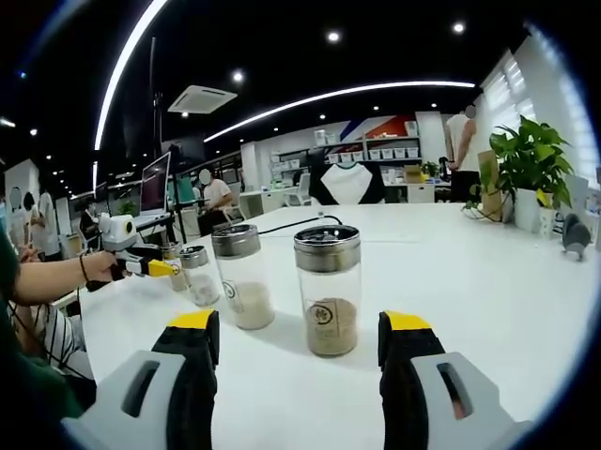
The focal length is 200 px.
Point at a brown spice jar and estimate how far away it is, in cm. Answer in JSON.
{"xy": [329, 289], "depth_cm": 14.5}
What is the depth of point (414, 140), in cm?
391.8
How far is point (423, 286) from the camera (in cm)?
24.4
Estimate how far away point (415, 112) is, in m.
3.721
